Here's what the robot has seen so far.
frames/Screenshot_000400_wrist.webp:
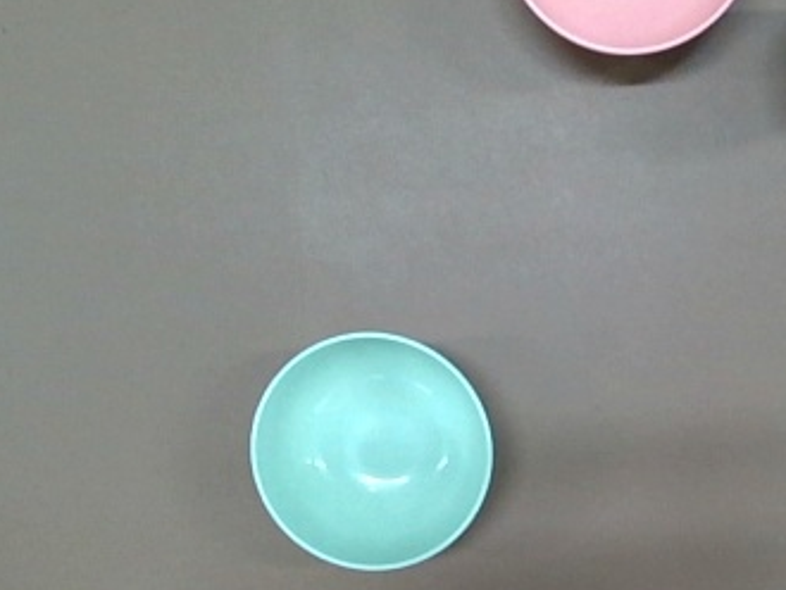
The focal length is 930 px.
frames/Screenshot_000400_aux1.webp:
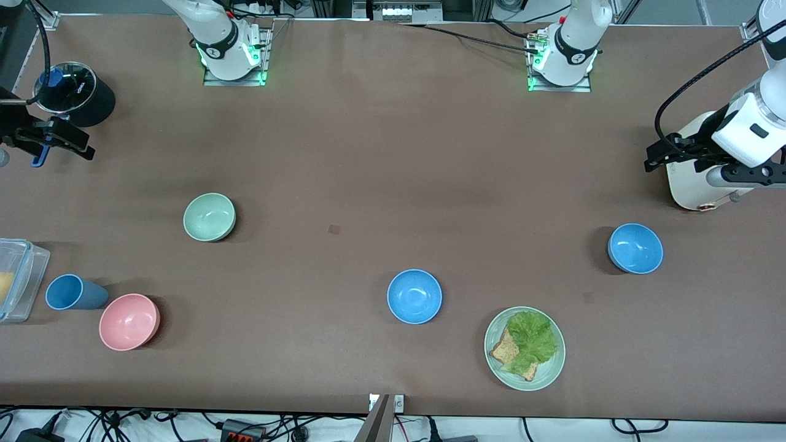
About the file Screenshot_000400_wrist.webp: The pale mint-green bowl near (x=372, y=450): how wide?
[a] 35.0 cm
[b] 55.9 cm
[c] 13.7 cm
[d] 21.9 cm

c

